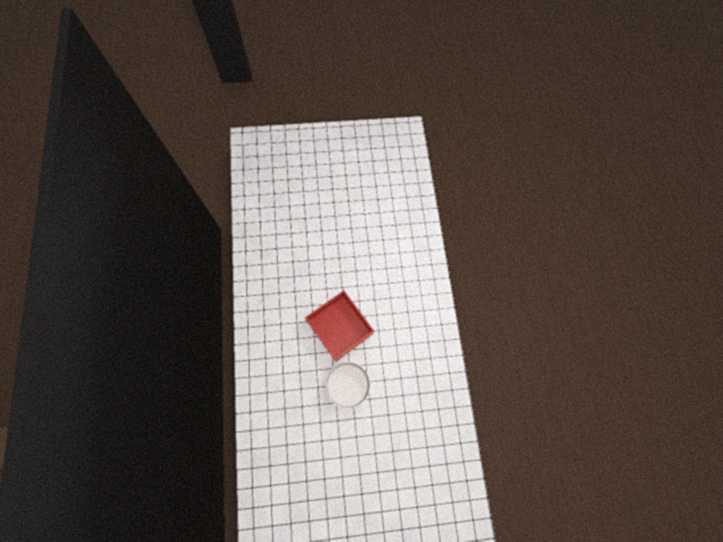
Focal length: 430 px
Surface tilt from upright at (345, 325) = 90 degrees
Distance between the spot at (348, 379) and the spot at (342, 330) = 5.1 in
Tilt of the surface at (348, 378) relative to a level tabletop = 0 degrees
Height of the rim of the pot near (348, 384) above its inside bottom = 1.7 in
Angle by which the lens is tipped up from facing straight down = 18 degrees
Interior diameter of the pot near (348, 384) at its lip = 4.3 in
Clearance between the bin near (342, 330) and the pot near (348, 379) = 0.4 in
